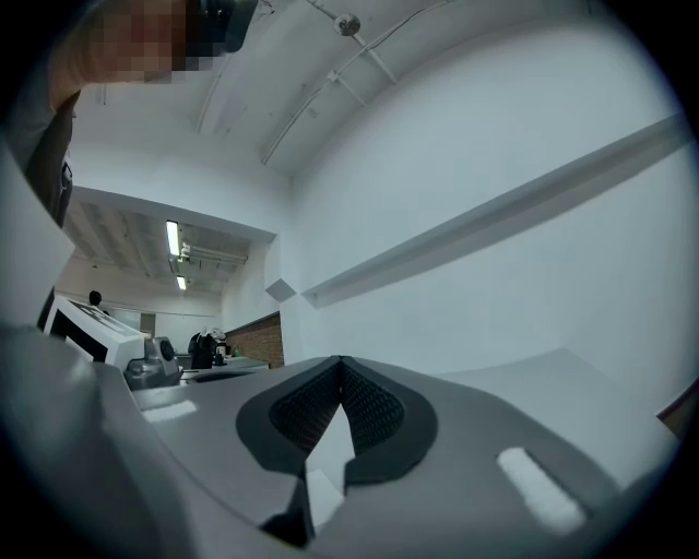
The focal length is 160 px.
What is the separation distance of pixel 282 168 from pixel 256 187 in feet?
1.651

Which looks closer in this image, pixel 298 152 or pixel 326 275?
pixel 326 275

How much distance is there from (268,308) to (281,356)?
0.676m

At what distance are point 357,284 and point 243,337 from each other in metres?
3.447

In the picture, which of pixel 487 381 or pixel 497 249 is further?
pixel 497 249

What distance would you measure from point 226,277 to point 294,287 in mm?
4344

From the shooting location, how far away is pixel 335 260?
47.49 inches

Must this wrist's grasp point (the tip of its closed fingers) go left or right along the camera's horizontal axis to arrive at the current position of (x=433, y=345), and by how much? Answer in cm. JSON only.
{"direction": "right", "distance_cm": 48.2}

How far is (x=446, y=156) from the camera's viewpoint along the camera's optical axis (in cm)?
70.4

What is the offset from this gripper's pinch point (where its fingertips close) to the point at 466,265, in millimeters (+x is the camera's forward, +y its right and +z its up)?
(646, 629, 114)

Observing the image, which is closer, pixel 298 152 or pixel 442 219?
pixel 442 219

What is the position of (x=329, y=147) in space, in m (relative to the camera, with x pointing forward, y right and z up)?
(1.496, -0.194, 1.383)

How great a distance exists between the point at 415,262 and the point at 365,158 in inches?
34.99

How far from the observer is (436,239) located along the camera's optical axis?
0.871 meters

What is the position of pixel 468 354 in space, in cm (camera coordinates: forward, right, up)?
(69.0, 61.4, -39.2)

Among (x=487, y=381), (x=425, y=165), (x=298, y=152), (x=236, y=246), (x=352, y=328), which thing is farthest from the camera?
(x=236, y=246)

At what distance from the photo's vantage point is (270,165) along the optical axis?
173.5 cm

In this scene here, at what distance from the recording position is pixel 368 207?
1046 mm

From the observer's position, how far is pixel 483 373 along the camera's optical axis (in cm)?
57.9

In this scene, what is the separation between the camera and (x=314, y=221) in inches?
58.04

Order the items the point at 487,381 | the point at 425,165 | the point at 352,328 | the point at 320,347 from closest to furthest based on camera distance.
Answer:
the point at 487,381
the point at 425,165
the point at 352,328
the point at 320,347

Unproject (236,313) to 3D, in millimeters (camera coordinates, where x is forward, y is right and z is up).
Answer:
(3403, -2594, -853)

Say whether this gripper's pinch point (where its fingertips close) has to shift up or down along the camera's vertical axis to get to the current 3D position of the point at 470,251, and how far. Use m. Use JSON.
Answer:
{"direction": "up", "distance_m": 0.188}

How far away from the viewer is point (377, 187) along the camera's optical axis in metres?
1.010

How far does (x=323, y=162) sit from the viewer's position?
151.8 cm

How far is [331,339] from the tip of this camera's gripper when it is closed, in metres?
1.351

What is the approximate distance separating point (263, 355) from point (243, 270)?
1.949 metres
